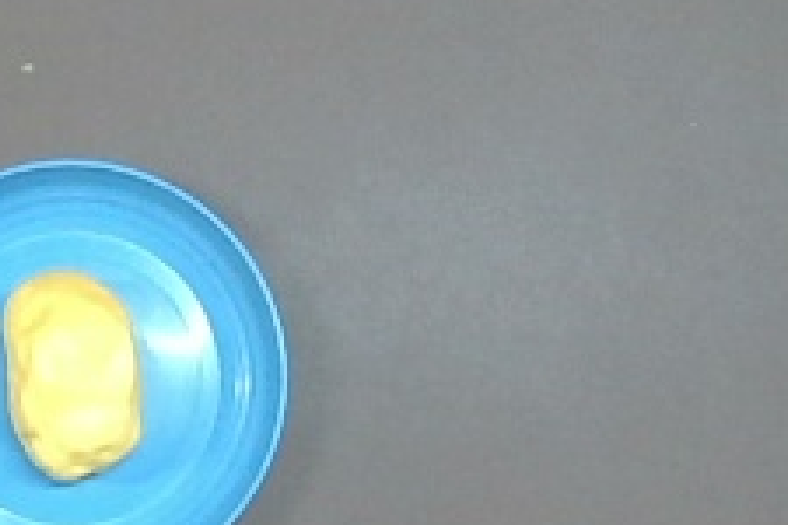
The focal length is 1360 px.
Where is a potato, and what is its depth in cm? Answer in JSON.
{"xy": [71, 372], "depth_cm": 59.0}
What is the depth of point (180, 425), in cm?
62.8
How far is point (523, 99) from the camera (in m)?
0.64
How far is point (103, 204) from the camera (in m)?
0.63
